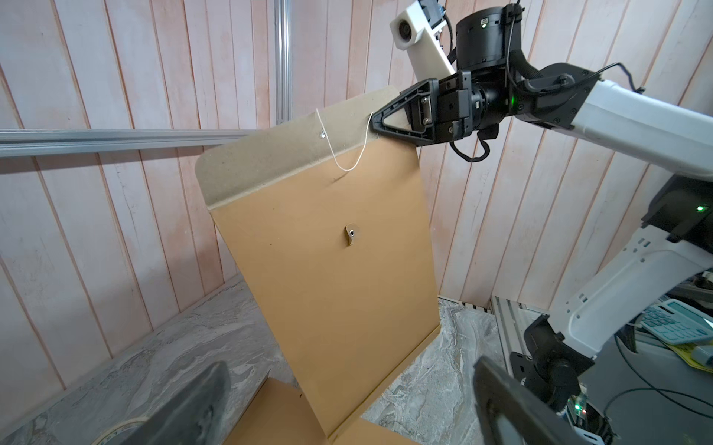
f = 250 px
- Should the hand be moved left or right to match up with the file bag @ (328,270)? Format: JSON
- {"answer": "left"}
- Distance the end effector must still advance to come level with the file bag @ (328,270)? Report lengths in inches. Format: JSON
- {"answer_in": 5.9}
